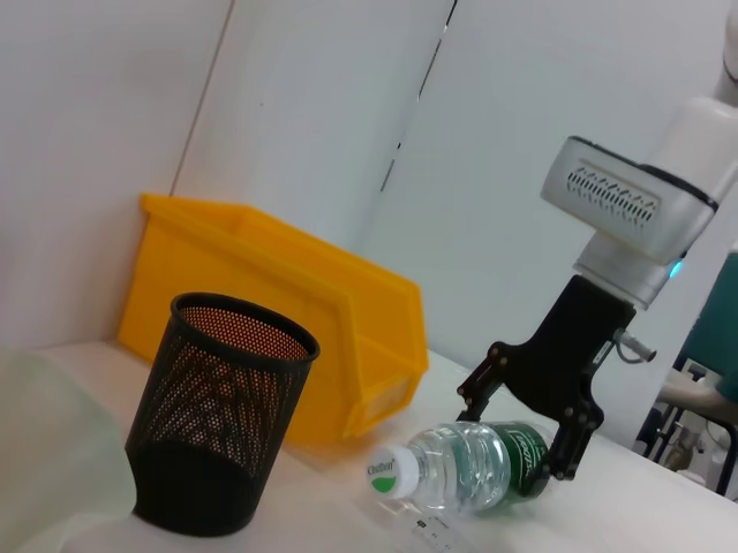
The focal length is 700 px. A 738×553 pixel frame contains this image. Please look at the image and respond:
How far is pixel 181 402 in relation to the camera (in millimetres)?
351

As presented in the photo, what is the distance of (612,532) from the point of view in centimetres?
56.1

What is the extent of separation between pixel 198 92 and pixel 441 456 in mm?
316

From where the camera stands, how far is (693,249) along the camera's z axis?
0.78m

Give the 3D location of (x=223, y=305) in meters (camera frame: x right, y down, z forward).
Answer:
(-0.080, 0.016, 0.408)

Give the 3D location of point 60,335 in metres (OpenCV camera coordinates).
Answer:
(-0.215, 0.041, 0.507)

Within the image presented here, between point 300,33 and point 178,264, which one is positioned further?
point 300,33

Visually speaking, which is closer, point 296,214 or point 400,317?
point 400,317

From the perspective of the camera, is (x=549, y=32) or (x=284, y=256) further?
(x=549, y=32)

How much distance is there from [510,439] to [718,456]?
159.9 centimetres

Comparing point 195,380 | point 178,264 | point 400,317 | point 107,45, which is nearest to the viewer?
point 195,380

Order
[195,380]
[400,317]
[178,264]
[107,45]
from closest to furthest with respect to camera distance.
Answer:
1. [195,380]
2. [107,45]
3. [178,264]
4. [400,317]

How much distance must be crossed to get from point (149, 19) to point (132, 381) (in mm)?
246

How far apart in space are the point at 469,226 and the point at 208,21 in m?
0.46

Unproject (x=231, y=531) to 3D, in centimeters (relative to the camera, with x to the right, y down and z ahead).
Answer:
(-6.9, 13.4, 37.3)

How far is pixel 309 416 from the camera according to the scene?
48.1cm

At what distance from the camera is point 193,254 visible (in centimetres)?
50.7

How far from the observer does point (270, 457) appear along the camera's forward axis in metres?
0.38

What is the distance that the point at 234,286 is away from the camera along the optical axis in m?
0.49

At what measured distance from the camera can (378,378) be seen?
57.4 cm

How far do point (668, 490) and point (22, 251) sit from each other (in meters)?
0.63

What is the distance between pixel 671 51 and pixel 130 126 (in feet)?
1.96

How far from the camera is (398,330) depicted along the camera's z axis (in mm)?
580
